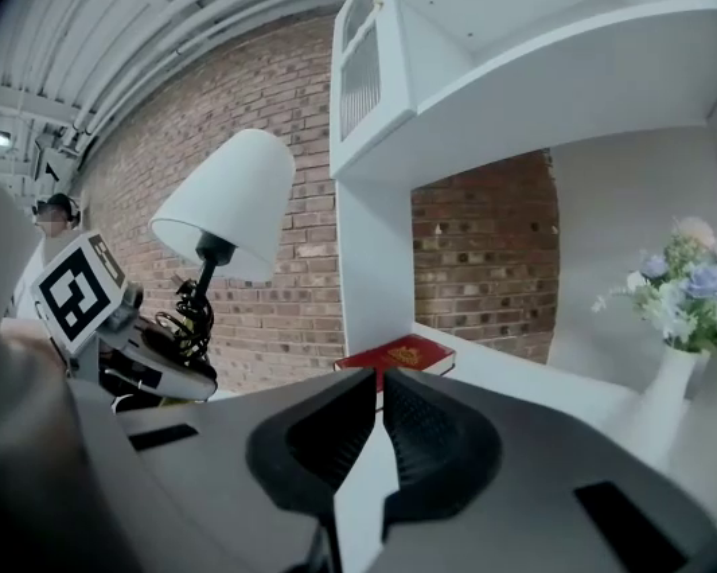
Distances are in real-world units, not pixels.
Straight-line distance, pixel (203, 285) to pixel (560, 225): 42.0 inches.
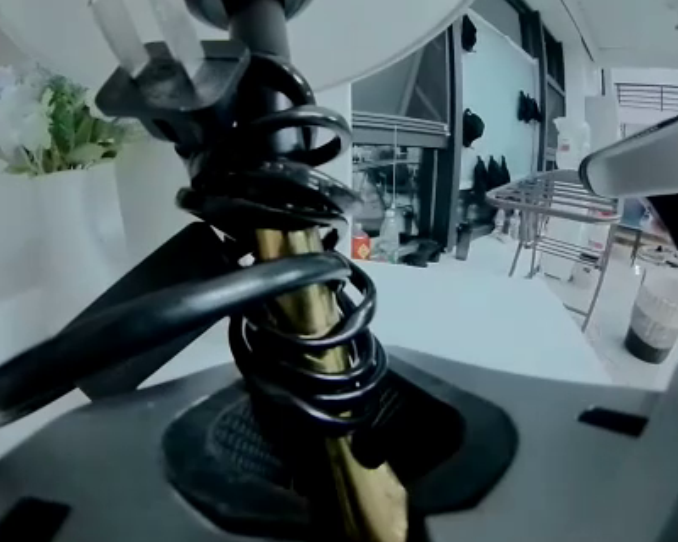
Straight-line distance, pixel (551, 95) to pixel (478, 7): 55.9 inches.
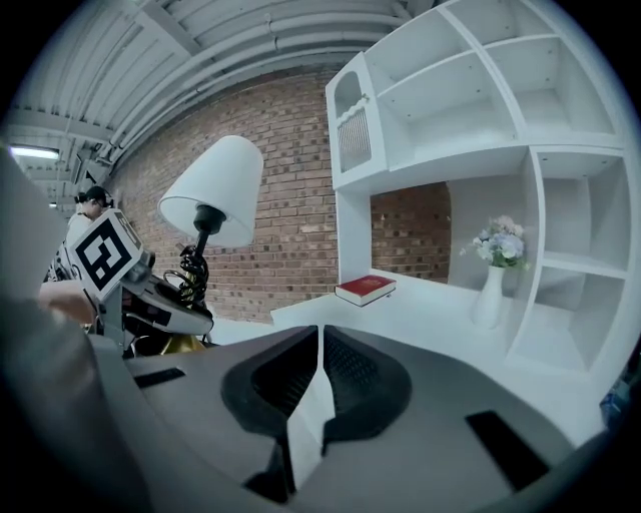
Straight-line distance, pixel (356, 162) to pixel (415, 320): 24.7 inches.
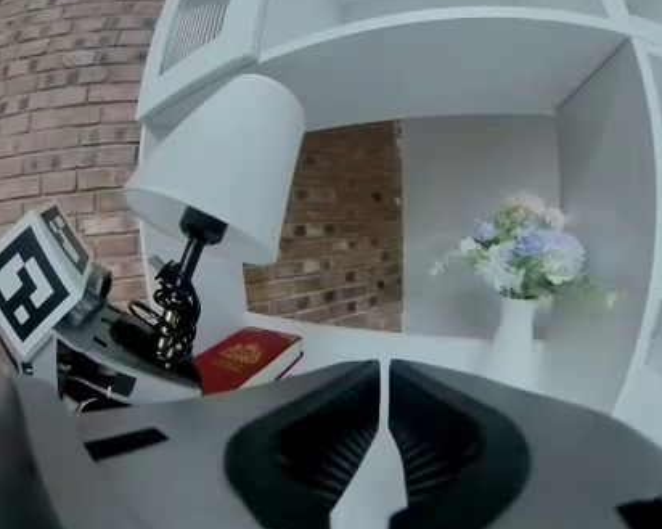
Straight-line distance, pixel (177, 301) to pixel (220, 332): 15.6 inches.
